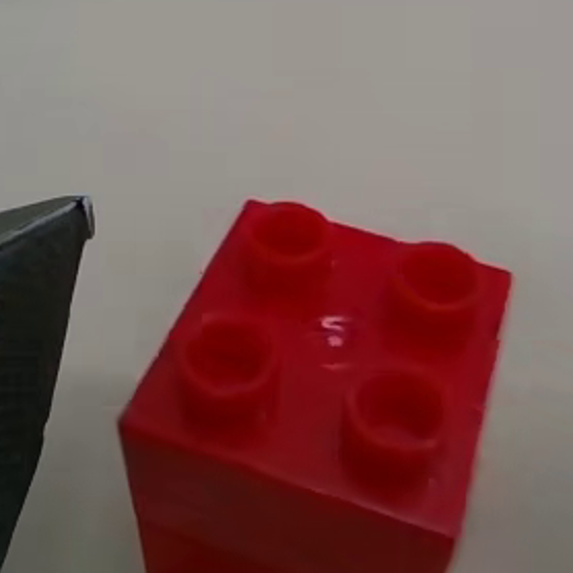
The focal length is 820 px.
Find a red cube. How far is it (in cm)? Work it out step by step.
Pixel: (318, 419)
Opposite edges: (151, 364), (471, 484)
Span in pixels = √((471 - 151)² + (484 - 364)²) = 342 px
Real span ≈ 3.4 cm
Distance from the camera = focal length × real span / span in pixels = 820 × 3.4 / 342 = 8.2 cm
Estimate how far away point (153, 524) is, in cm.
9.0
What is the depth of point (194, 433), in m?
0.079
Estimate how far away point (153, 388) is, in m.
0.083
